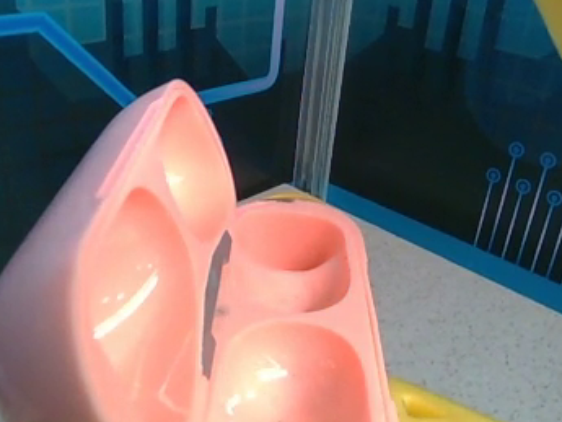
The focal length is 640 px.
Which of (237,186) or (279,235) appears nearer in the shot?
(279,235)

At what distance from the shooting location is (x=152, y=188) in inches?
2.73

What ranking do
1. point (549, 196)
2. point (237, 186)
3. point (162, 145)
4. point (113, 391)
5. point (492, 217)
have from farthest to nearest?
point (237, 186) > point (492, 217) > point (549, 196) > point (162, 145) > point (113, 391)

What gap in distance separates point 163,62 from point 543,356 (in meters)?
0.476

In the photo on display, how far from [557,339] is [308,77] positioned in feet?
1.449

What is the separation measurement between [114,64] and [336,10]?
1.020 feet

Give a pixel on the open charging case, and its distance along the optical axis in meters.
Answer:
[258,398], 0.068 meters

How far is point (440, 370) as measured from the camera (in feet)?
1.870

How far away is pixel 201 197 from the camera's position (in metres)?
0.088

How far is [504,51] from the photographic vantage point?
2.266ft

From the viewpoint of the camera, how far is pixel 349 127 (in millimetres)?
867

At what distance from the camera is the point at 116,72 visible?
0.627m

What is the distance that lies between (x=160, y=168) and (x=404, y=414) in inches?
1.59

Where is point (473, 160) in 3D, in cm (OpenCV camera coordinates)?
(22.9, -6.0, 75.6)

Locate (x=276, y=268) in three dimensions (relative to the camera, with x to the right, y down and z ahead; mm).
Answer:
(-1, 8, 95)

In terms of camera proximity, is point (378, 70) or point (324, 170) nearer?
point (378, 70)

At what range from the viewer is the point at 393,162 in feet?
2.743

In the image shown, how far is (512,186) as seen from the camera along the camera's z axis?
2.402 ft
